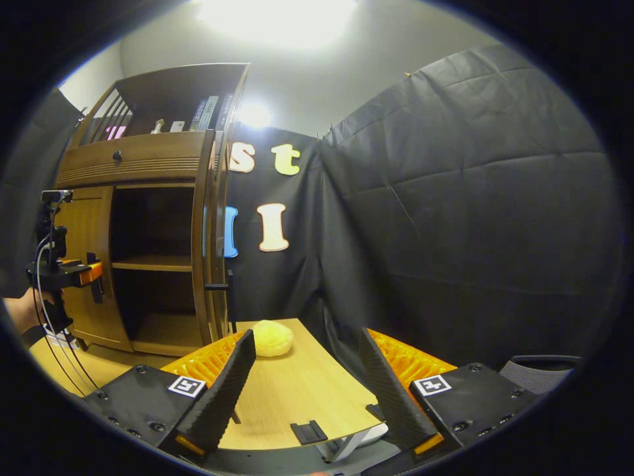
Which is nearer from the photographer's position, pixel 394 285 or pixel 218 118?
pixel 218 118

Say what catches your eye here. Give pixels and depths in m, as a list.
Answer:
- pale wooden worktop (306,391): 0.446 m
- cabinet (148,166): 0.364 m

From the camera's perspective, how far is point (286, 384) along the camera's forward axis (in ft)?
1.557

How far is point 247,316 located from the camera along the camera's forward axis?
1.198 metres

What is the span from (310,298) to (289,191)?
80.3 cm

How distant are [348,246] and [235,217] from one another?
0.685 m

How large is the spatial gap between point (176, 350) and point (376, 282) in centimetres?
77.9

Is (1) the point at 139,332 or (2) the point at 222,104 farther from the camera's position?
(2) the point at 222,104

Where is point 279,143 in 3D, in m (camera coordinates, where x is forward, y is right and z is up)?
(1.385, -0.262, 0.780)

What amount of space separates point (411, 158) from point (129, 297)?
126.6 centimetres

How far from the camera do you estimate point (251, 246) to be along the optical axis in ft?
4.045

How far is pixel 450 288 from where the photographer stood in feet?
1.641

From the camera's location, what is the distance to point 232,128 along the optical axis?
55.4 centimetres

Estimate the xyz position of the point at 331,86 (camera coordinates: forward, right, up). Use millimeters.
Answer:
(1321, 134, 1395)

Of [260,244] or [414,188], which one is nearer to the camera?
[414,188]

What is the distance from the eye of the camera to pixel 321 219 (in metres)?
1.296

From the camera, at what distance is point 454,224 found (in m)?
0.504

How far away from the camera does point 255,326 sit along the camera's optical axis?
2.252ft
